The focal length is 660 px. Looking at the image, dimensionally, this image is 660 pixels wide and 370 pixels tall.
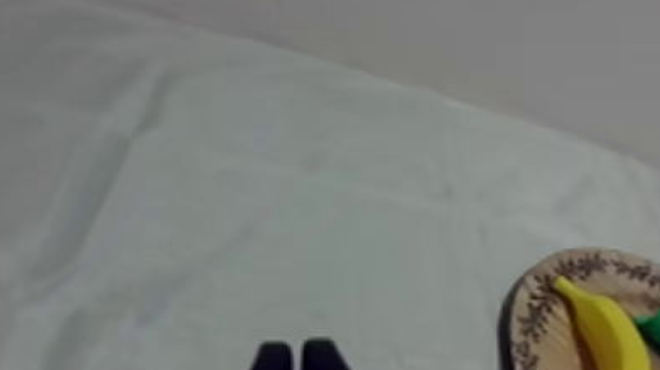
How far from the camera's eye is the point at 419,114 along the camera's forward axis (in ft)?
2.13

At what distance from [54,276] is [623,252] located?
1.608 ft

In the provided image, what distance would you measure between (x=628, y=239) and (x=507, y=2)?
10.68 inches

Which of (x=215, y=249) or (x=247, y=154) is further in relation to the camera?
(x=247, y=154)

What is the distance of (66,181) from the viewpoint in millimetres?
418

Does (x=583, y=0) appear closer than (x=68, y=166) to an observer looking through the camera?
No

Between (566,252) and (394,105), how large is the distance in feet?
0.76

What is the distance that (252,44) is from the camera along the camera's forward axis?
658 mm

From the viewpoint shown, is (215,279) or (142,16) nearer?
(215,279)

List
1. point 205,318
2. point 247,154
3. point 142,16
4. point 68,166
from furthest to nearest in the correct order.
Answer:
point 142,16 → point 247,154 → point 68,166 → point 205,318

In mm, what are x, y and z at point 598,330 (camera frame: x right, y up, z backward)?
(193, -100, -430)

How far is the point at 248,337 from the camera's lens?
0.36 meters

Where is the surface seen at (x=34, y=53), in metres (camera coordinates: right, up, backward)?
(-0.260, 0.121, -0.531)

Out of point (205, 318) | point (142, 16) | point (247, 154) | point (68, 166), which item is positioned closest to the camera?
point (205, 318)

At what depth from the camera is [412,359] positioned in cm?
39.2

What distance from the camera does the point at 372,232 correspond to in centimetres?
47.6

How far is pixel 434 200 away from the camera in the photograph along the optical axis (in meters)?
0.54

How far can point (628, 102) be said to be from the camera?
71.2 centimetres

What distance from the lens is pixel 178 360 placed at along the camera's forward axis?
33.5 centimetres

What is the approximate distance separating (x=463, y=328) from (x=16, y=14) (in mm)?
500

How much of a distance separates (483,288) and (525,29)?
33.0 centimetres

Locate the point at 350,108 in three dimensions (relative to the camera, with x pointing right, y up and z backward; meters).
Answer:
(0.019, 0.071, -0.612)

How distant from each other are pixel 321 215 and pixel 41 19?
13.71 inches
